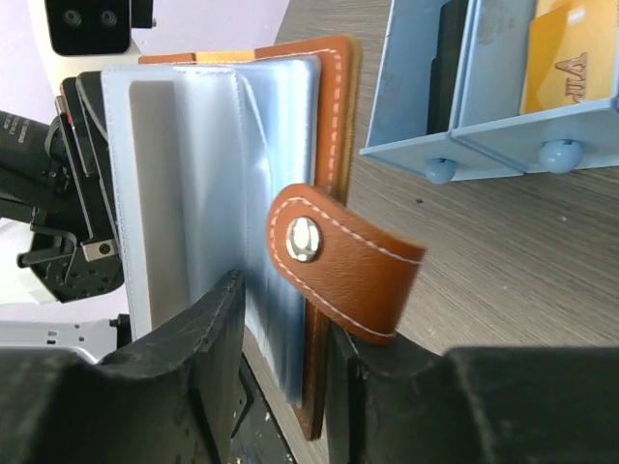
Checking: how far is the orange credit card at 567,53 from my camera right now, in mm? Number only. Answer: 238
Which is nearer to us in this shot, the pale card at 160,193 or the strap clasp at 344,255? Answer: strap clasp
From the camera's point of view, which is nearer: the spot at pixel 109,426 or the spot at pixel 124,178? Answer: spot at pixel 109,426
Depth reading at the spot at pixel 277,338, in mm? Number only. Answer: 121
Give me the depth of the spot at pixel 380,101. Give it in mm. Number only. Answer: 296
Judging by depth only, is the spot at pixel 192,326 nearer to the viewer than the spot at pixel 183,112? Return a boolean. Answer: True
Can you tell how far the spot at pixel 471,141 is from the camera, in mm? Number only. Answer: 230
